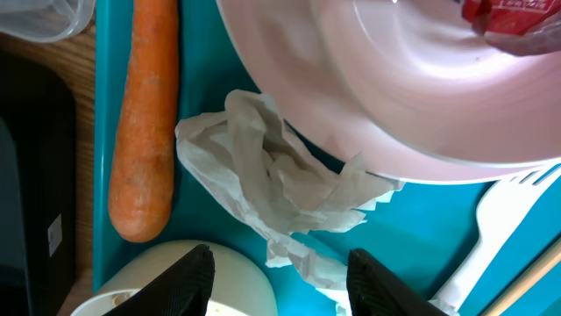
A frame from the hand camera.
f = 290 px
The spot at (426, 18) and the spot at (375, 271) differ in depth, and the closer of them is the spot at (375, 271).
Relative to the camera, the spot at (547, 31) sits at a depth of 9.1 cm.
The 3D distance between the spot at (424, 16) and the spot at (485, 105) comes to 4.4 cm.
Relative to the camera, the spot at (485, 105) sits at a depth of 11.4 cm.
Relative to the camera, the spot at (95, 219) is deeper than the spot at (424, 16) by 4.4 cm.
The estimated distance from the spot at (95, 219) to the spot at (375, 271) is 14.7 cm.
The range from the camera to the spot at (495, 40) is 9.4 cm.
